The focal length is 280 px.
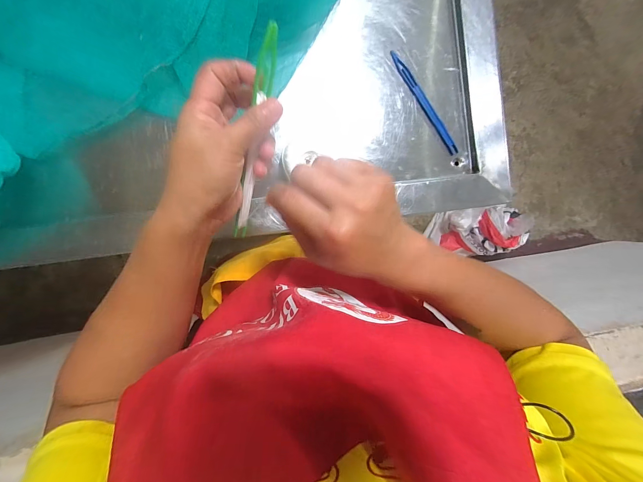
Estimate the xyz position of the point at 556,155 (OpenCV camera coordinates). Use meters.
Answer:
(1.157, -0.421, 1.393)

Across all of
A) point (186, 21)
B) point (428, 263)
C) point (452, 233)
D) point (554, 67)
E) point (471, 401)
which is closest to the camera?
point (471, 401)

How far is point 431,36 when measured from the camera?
1.434ft

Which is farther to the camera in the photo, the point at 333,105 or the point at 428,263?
the point at 333,105

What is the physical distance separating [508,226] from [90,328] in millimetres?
1155

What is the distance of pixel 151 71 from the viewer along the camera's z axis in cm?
36.1

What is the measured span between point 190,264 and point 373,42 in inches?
16.68

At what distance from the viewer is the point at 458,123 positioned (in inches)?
17.73

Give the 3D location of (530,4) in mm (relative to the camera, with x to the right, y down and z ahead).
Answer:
(1032, -1171, 1399)

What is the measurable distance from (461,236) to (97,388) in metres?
1.148

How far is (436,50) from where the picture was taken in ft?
1.443

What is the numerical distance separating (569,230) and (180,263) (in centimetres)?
180.3

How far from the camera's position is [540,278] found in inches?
36.95

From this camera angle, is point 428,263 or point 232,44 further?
point 232,44

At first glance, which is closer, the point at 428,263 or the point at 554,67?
the point at 428,263

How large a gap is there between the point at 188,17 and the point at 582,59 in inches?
65.72

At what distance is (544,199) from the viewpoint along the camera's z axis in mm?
1340

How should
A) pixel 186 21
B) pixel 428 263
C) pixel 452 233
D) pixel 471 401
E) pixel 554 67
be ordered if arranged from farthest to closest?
pixel 554 67 > pixel 452 233 > pixel 186 21 > pixel 428 263 > pixel 471 401

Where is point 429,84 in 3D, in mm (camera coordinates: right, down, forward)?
(170, -246, 444)

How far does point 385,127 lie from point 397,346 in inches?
14.53

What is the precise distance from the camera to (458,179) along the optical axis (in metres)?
0.432

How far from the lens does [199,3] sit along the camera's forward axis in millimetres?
357

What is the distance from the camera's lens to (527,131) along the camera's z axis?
1.380 meters
